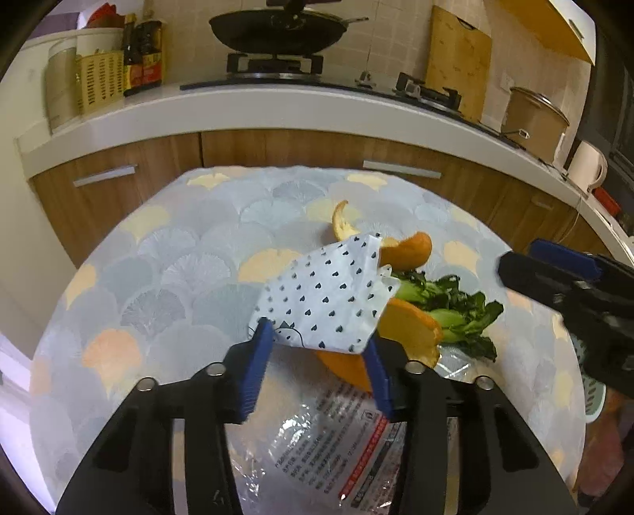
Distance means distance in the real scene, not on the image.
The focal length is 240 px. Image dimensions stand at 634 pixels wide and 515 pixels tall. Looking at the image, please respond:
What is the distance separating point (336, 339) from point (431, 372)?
44mm

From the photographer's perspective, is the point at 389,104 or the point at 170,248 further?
the point at 389,104

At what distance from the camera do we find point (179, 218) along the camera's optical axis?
0.207 m

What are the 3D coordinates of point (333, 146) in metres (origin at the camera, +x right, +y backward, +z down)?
(0.024, -0.312, -0.161)

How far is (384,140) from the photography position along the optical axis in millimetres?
311

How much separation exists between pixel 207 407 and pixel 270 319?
68mm

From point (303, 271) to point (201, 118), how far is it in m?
0.252

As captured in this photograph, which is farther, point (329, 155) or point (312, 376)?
point (329, 155)

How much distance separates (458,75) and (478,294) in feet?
3.176

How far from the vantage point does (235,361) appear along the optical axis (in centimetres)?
8.1

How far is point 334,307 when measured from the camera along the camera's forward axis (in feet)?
0.362

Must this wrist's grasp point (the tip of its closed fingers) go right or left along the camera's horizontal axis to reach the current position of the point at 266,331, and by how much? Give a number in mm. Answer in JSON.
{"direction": "left", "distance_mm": 22}

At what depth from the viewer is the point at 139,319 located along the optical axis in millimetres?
138

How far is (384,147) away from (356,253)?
0.272 m

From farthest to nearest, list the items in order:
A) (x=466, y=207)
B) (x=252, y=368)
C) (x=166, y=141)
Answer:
1. (x=466, y=207)
2. (x=166, y=141)
3. (x=252, y=368)

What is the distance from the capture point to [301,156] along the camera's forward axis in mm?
318

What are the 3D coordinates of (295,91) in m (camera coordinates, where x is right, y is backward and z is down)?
(-0.025, -0.239, -0.205)

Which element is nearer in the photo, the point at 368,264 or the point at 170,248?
the point at 368,264

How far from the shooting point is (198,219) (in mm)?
210

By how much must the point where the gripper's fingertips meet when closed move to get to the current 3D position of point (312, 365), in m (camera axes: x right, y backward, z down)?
(-0.002, -0.010, 0.028)

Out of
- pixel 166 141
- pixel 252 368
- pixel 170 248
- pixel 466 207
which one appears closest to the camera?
pixel 252 368

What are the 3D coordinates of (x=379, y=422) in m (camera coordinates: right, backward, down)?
(0.036, -0.115, 0.092)

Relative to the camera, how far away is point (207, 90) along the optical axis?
0.234m

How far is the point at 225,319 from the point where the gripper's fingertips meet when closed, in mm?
64

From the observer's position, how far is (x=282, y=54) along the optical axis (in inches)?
16.16

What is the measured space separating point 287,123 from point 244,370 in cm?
28.5

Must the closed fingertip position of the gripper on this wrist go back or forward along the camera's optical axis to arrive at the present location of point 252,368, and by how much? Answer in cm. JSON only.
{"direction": "back", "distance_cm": 5.1}
